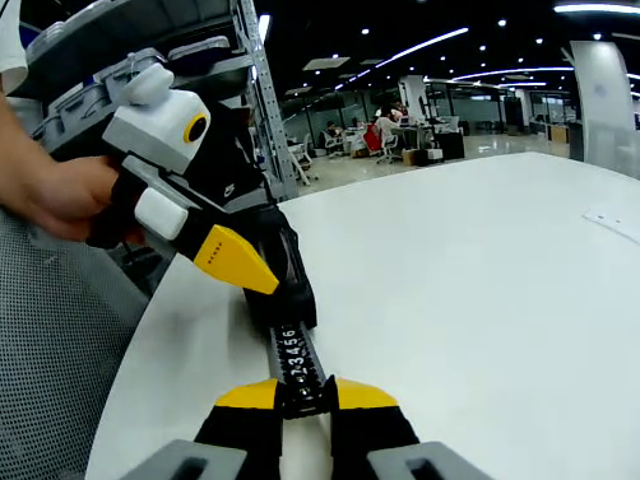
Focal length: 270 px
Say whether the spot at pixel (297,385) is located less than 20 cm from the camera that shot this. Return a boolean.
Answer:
True
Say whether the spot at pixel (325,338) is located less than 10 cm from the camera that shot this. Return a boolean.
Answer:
False
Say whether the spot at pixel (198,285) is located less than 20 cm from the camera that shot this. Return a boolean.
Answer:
False
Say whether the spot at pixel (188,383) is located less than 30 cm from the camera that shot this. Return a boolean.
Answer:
True
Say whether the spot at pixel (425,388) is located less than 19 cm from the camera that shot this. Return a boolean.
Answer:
True
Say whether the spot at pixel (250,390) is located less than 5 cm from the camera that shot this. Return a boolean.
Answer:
False
